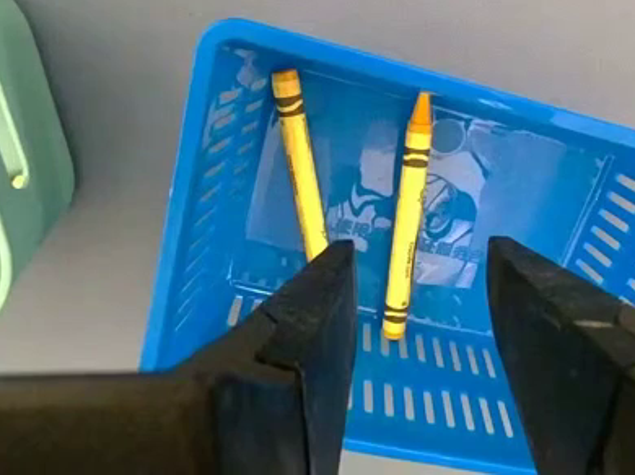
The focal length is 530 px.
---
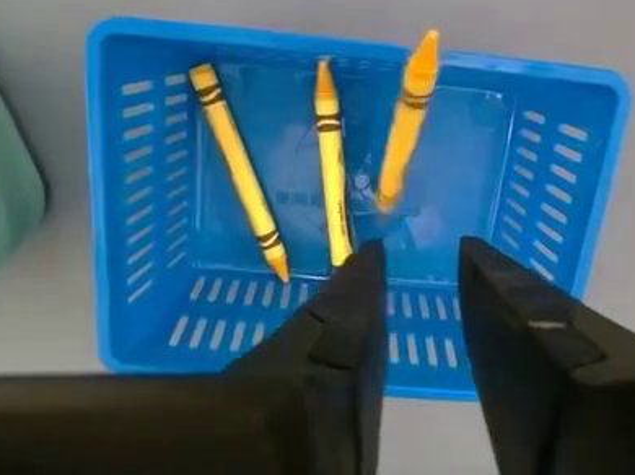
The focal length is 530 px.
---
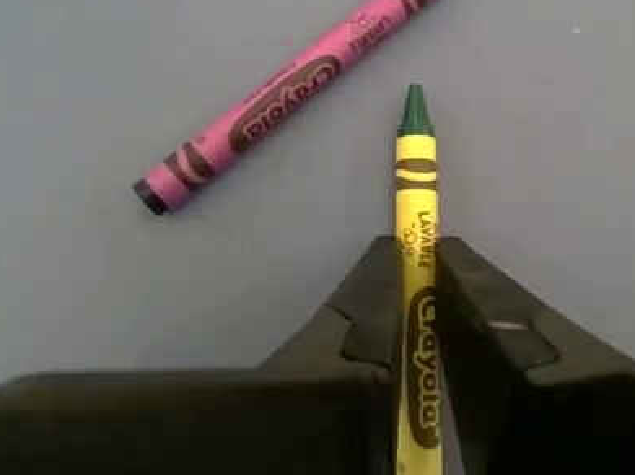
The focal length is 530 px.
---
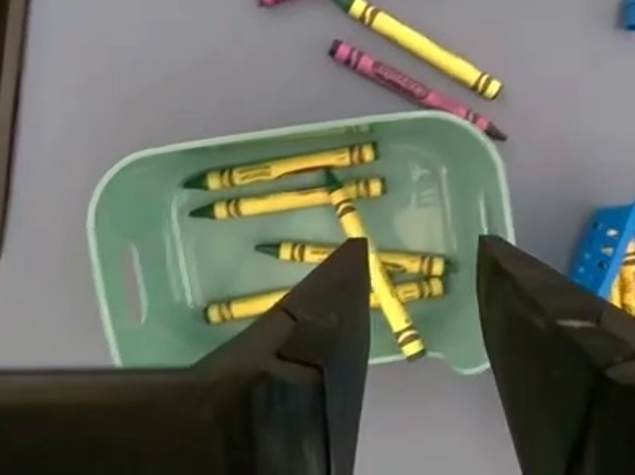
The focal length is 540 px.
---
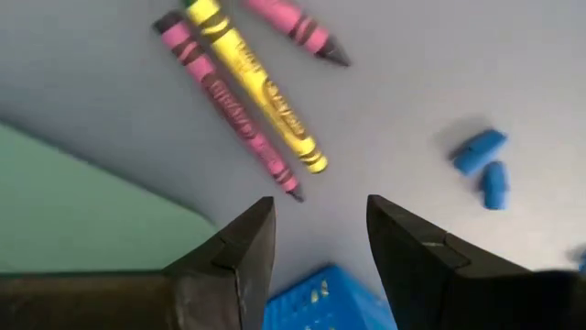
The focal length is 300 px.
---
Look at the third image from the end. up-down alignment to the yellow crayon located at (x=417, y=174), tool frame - up: 2.0 centimetres
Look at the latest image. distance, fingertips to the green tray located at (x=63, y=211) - 11.1 centimetres
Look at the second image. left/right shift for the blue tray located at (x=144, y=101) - left: 8.3 centimetres
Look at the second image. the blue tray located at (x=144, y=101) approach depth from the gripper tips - 6.8 centimetres
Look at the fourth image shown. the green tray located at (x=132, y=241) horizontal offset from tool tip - left: 11.0 centimetres
